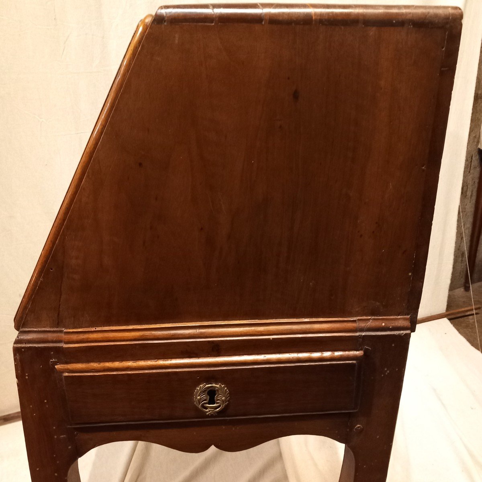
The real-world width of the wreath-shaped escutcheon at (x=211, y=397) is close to 0.042 m.
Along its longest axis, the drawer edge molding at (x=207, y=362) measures 0.363 m.
